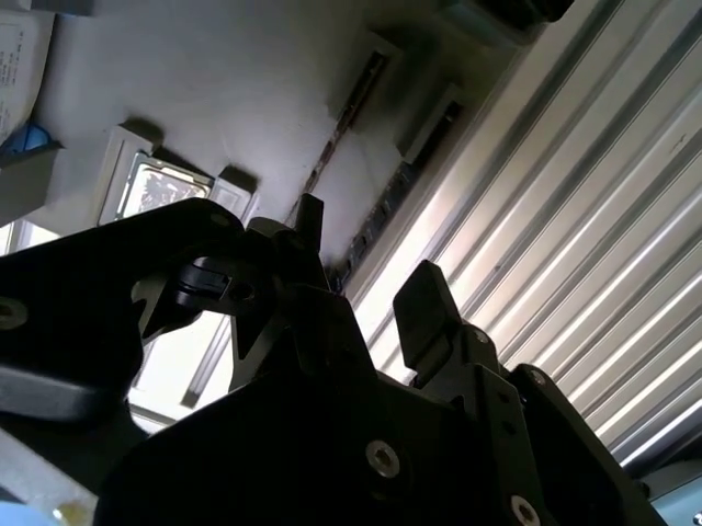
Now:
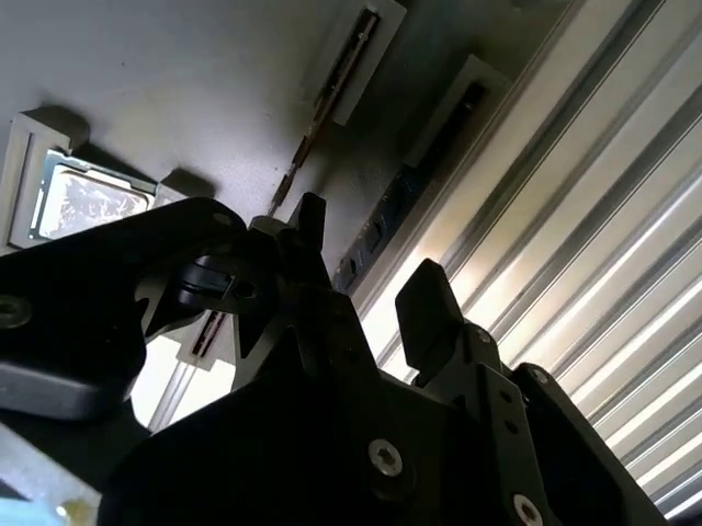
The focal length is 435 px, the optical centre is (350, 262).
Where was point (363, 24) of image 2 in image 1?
[373, 63]
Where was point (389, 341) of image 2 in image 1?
hidden
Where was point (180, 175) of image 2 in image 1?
[230, 171]
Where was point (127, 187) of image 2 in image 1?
[191, 181]
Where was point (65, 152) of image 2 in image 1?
[147, 154]
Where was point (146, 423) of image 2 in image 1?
[189, 379]
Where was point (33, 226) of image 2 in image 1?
[119, 211]
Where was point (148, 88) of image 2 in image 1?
[210, 105]
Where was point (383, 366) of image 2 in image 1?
[386, 327]
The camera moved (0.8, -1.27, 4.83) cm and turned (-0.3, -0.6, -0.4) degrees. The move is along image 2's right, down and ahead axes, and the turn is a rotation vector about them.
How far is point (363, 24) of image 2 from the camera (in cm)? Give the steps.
Same point in image 1: (373, 63)
Lens distortion: small
Without the rotation = (373, 63) rotated by (0.3, 0.6, 0.4) degrees = (379, 60)
Disparity in y = 60 - 24 = 36 px
Pixels from centre = 60 - 262 = -202 px
Depth = (focal length * move down - pixels from centre * move ahead) / disparity = (435 * (-1.27) - (-202) * 4.83) / 36 = (-552.45 - (-975.66)) / 36 = 423.21 / 36 = 11.8 cm
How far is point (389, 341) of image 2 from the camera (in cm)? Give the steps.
Same point in image 1: hidden, so can't triangulate
Depth by eye ~ 20.2 cm
